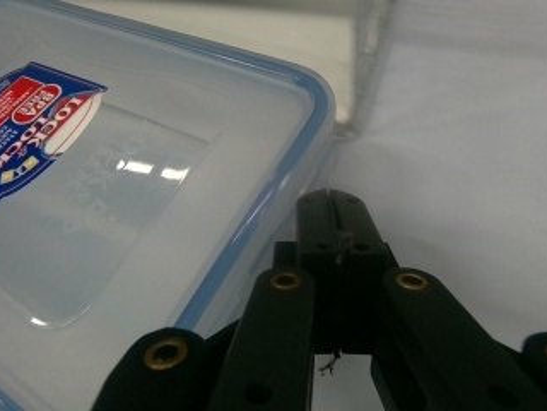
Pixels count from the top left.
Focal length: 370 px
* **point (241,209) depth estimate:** 6.7 inches
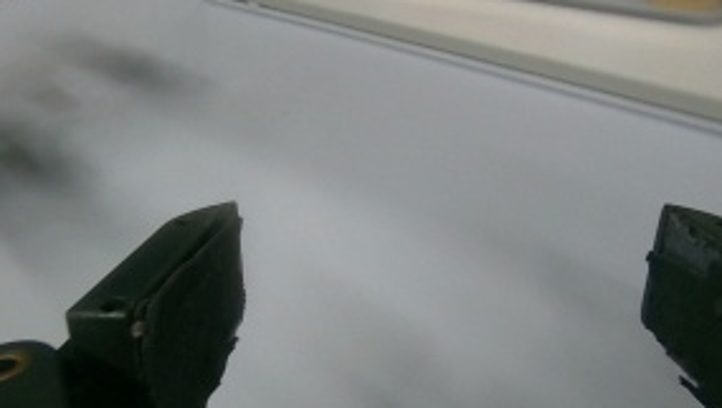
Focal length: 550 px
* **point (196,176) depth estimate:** 9.6 inches
